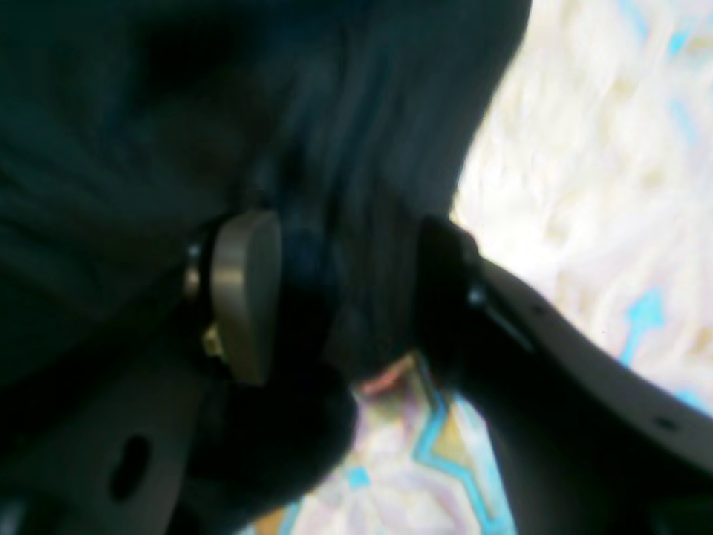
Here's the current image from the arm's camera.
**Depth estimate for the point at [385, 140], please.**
Roughly 129 mm.

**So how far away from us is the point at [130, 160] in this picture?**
Roughly 139 mm.

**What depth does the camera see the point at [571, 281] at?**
Roughly 137 mm.

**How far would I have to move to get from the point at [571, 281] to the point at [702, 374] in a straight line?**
Roughly 49 mm.

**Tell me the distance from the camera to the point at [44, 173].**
Roughly 139 mm.

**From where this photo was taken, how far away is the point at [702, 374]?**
Roughly 132 mm.

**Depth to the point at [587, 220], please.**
Roughly 137 mm.

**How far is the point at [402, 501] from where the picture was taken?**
Roughly 139 mm.

